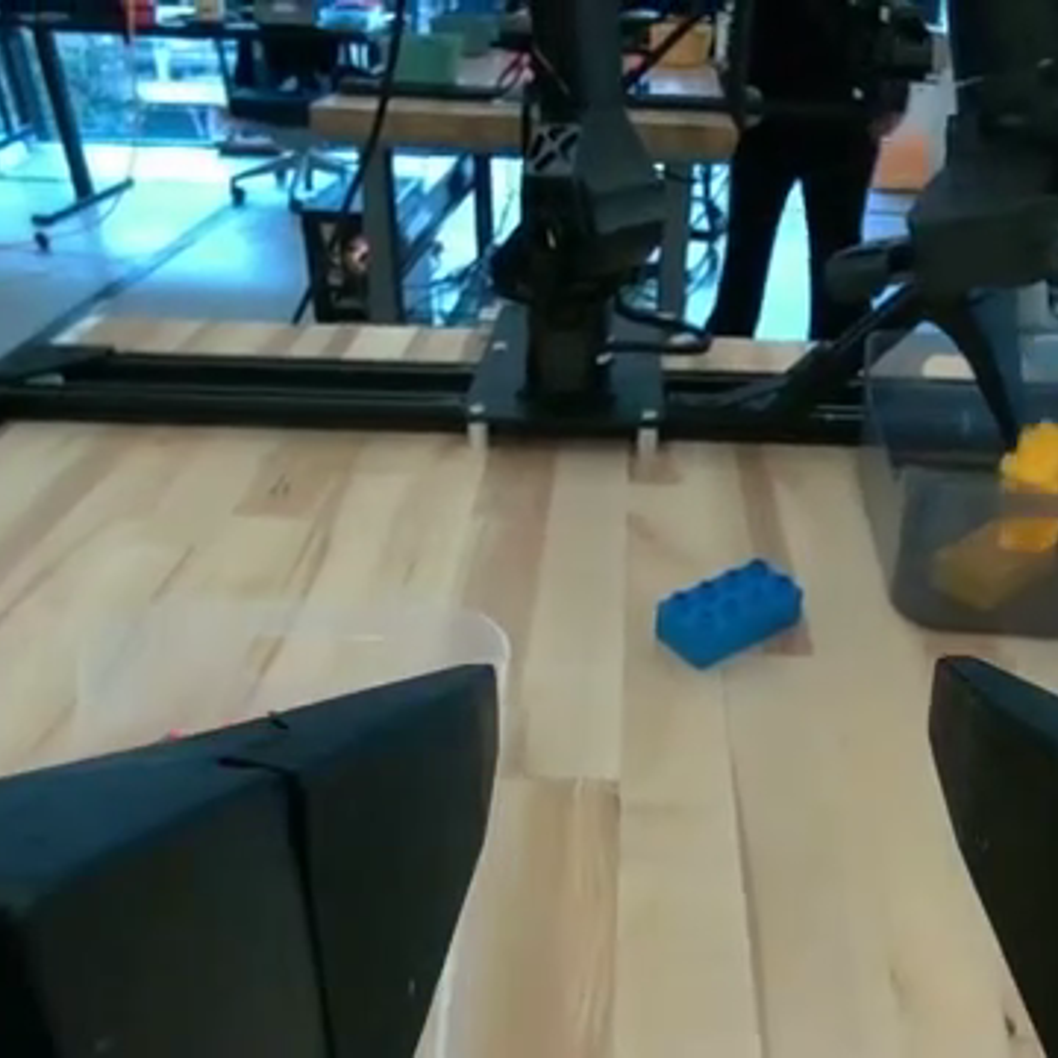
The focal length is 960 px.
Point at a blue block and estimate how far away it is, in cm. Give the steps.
Pixel: (727, 612)
Endpoints: (662, 644), (795, 581)
Span in pixels = √((795 − 662)² + (644 − 581)²) = 147 px
Actual span ≈ 7.1 cm
Depth = focal length × actual span / span in pixels = 960 × 7.1 / 147 = 46.4 cm
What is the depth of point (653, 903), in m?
0.322
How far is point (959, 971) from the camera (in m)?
0.305
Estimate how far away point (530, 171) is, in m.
0.545
